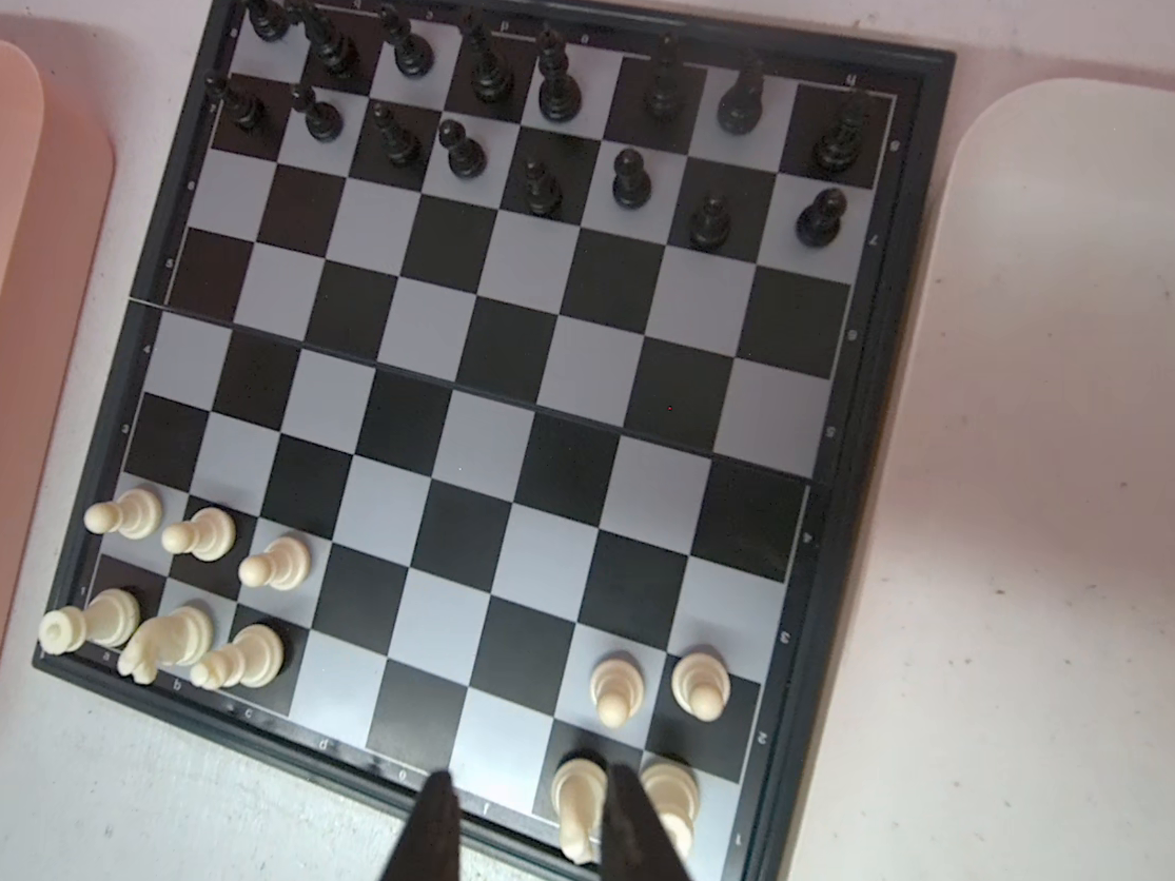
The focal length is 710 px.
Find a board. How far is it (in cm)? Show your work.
Position in the image: (554, 421)
Edge pixels: (395, 808), (597, 1)
Apparent size = sqrt((597 - 395)^2 + (808 - 1)^2) = 832 px
Physical size: about 24.7 cm
Depth = focal length * physical size / apparent size = 710 * 24.7 / 832 = 21.1 cm
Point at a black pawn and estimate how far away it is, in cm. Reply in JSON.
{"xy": [464, 153], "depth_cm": 22.5}
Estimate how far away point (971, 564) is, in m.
0.210
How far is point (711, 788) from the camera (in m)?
0.202
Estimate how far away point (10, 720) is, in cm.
27.1
